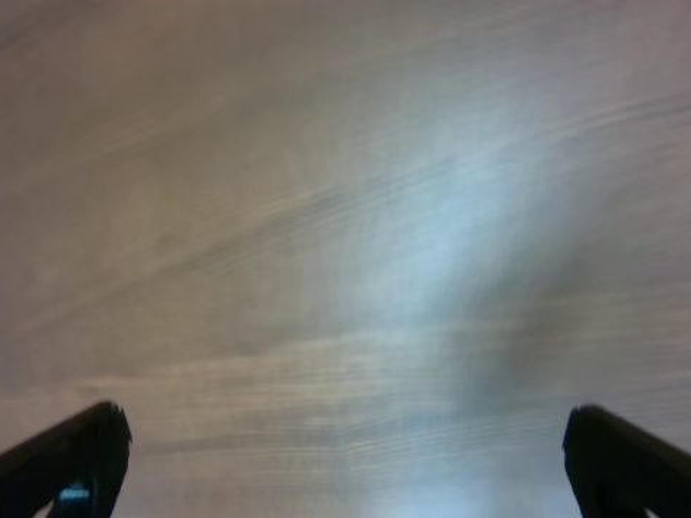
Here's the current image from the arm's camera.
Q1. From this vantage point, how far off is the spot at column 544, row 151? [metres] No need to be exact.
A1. The camera is 0.34 meters from the spot at column 544, row 151.

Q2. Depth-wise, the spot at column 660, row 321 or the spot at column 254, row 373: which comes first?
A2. the spot at column 660, row 321

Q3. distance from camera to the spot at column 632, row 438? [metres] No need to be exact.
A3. Maybe 0.07 meters.

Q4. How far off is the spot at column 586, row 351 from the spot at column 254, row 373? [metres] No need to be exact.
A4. The distance is about 0.27 meters.

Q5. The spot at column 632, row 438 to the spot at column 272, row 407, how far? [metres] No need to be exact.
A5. Estimated: 0.38 meters.

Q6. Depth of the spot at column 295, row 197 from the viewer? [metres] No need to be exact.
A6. It's about 0.40 meters away.

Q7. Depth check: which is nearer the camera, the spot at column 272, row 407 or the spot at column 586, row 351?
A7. The spot at column 586, row 351 sits closer.

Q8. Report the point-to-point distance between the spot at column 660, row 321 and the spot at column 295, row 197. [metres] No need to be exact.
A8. The distance is about 0.29 meters.

